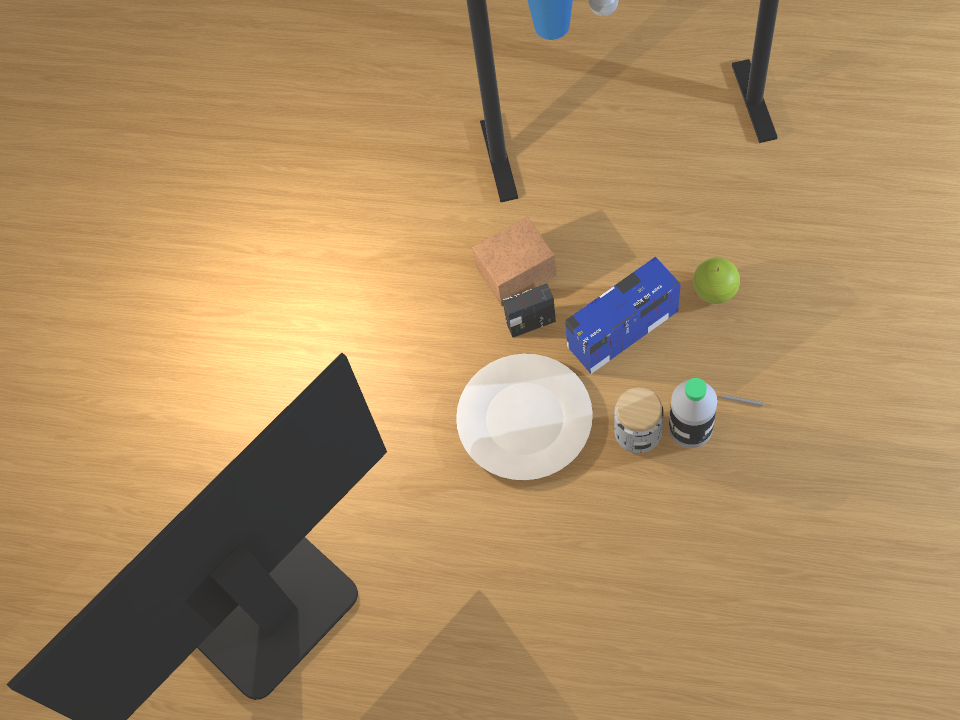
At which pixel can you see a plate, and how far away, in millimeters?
[524, 416], 2109 millimeters

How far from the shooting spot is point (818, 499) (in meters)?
2.019

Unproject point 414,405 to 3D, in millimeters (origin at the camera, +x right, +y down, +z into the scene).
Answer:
(-101, 70, 2137)

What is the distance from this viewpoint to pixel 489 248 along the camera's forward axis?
7.081 ft

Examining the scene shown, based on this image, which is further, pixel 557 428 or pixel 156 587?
pixel 557 428

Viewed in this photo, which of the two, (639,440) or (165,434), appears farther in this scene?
(165,434)

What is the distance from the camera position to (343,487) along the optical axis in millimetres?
1929

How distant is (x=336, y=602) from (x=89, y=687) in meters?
0.415

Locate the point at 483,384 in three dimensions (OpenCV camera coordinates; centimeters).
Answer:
(0.5, 3.8, 212.9)

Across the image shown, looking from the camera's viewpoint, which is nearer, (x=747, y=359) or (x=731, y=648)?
(x=731, y=648)

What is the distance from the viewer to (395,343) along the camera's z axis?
2.184m

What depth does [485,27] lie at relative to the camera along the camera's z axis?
77.56 inches

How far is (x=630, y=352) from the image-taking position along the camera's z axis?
7.026 ft

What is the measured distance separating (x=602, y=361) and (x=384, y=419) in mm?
345

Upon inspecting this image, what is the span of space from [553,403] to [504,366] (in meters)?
0.096

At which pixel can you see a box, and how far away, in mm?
(623, 315), 2063 mm

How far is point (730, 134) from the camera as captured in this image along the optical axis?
2287 mm

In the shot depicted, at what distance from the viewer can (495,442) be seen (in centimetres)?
209.6

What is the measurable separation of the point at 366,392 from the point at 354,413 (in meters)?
0.354
